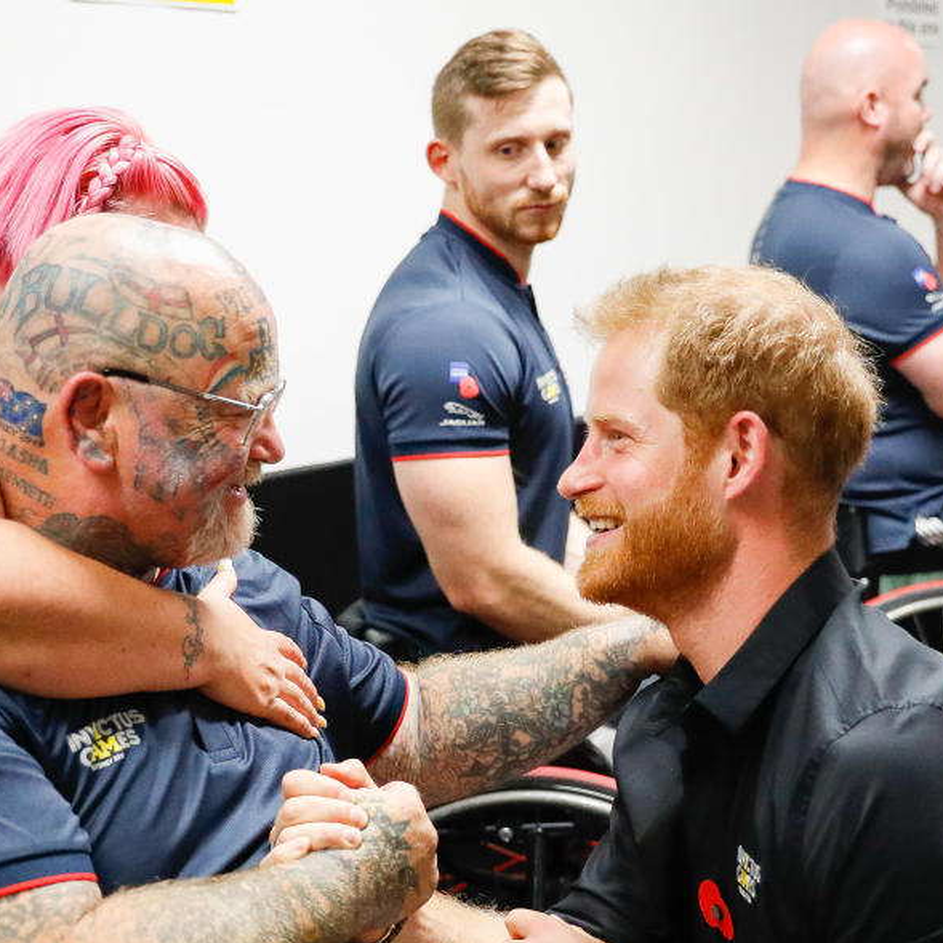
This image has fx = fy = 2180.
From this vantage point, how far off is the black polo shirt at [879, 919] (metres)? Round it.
1.5 m
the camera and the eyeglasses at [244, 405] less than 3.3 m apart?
yes
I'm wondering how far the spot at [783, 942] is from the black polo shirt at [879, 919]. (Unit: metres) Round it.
0.1 m
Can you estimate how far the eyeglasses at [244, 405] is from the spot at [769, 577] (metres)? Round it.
0.4 m
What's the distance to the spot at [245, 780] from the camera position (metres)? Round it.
1.6 m
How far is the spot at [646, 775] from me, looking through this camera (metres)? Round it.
1.7 m
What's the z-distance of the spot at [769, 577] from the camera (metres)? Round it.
1.7 m
